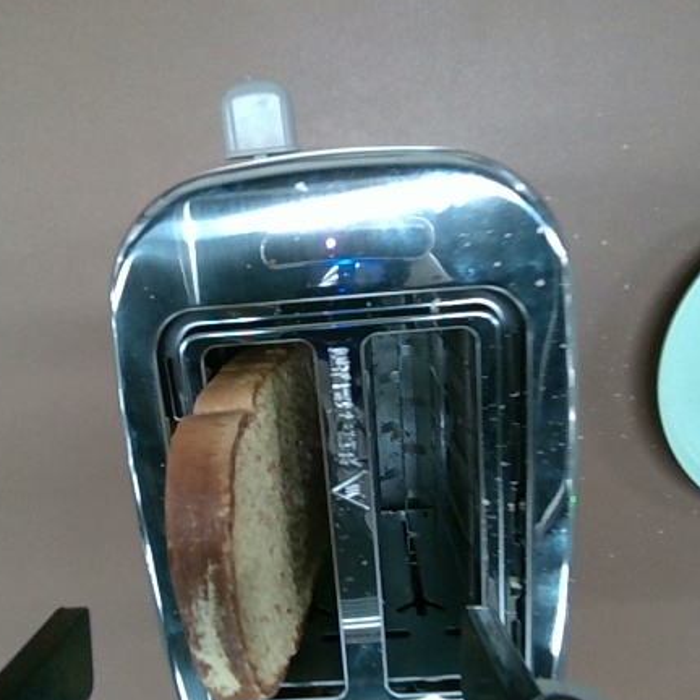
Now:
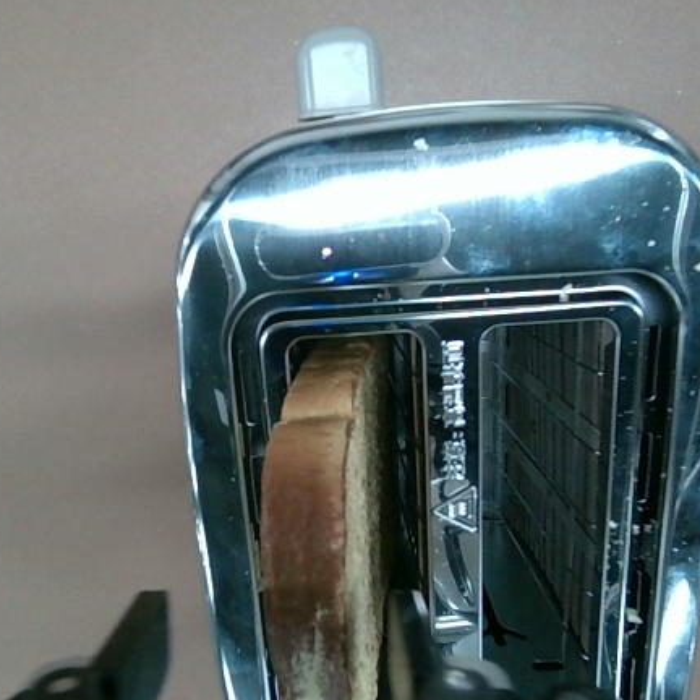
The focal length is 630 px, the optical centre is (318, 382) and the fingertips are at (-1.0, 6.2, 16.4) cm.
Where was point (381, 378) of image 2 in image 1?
[307, 379]
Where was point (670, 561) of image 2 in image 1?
[536, 533]
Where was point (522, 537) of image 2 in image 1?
[459, 522]
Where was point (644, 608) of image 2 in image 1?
[522, 575]
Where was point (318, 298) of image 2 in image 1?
[227, 314]
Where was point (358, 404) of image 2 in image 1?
[264, 401]
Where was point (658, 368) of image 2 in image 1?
[513, 368]
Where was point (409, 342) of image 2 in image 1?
[311, 349]
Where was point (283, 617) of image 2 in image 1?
[183, 572]
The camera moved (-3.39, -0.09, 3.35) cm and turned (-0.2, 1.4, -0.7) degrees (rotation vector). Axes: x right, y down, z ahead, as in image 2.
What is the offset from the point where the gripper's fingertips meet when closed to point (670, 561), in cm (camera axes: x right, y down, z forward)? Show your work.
Match in image 1: (536, 533)
Lens distortion: small
With the camera's turn undone = (536, 533) rotated by (0.2, -1.4, 0.7) degrees = (517, 532)
Parallax in x = 517 - 670 = -153 px
Pixels from centre = 517 - 318 = 199 px
Depth = (focal length * move right - pixels from centre * move ahead) / parallax = (630 * (-3.39) - 199 * 3.35) / (-153) = (-2135.7 - 666.65) / (-153) = -2802.35 / (-153) = 18.3 cm
Right of the camera = (x - centre x) * depth / focal length = (670 - 318) * 18.3 / 630 = 10.2 cm
Down from the camera = (y - centre y) * depth / focal length = (561 - 382) * 18.3 / 630 = 5.2 cm
Offset = (right, down, depth) - fingertips = (10.2, 5.2, 18.3) - (-1.0, 6.2, 16.4) = (11.2, -1.0, 1.9) cm
Between the fingers? no
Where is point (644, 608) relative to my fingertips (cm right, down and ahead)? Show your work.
Match in image 1: (522, 575)
Lens distortion: small
With the camera's turn undone = (522, 575) rotated by (0.2, -1.4, 0.7) degrees = (503, 574)
Parallax in x = 503 - 644 = -141 px
Pixels from centre = 503 - 318 = 185 px
Depth = (focal length * move right - pixels from centre * move ahead) / parallax = (630 * (-3.39) - 185 * 3.35) / (-141) = (-2135.7 - 619.75) / (-141) = -2755.45 / (-141) = 19.5 cm
Right of the camera ≈ 10.2 cm
Down from the camera ≈ 7.1 cm
Offset = (right, down, depth) - fingertips = (10.2, 7.1, 19.5) - (-1.0, 6.2, 16.4) = (11.2, 0.9, 3.1) cm
Between the fingers? no
